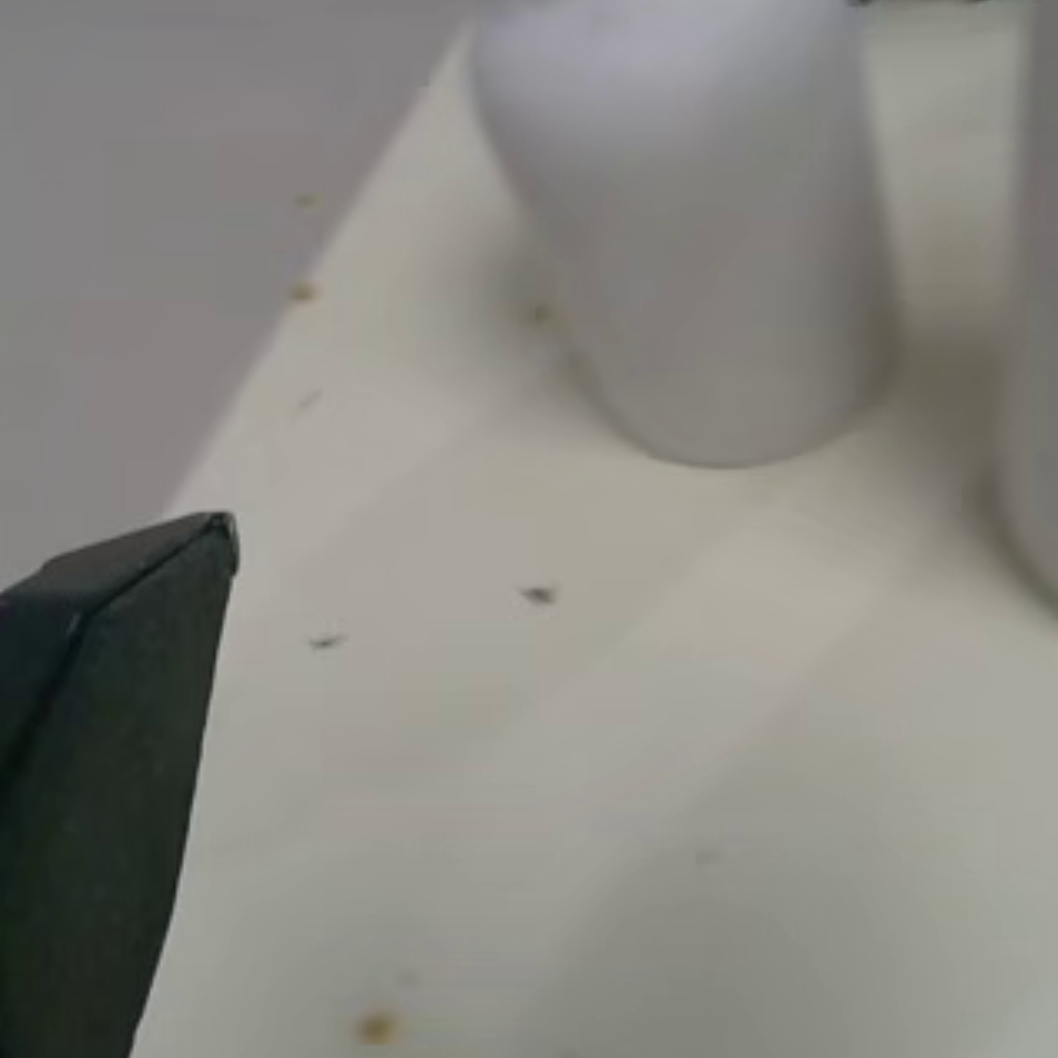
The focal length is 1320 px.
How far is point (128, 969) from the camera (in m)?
0.08
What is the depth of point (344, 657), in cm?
27.8
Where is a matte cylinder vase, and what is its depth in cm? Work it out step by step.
Location: (663, 51)
Edge pixels: (487, 135), (860, 87)
Apparent size = sqrt((860 - 487)^2 + (135 - 87)^2) = 376 px
Actual size ≈ 6.5 cm
Depth = focal length * actual size / apparent size = 1320 * 6.5 / 376 = 22.8 cm
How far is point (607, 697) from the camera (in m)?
0.26
